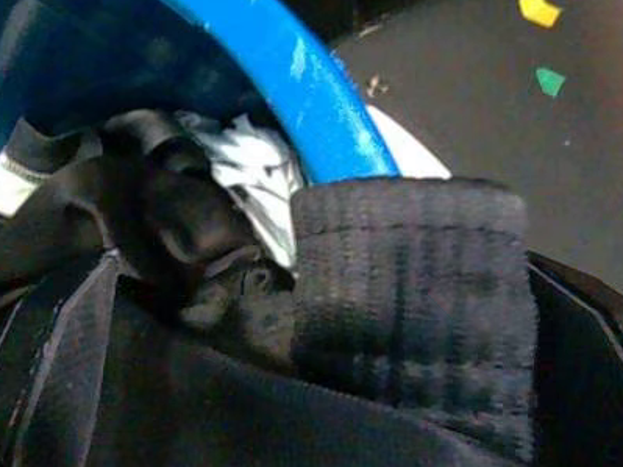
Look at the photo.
### Can you measure point column 436, row 41 to point column 191, row 416 in centimeters?
38.2

### From the viewpoint of this shot, is point column 191, row 416 under 4 centimeters away? Reply YES or NO.
NO

### How far off is point column 299, row 399 from whoever took this picture in centimeters?
9.2

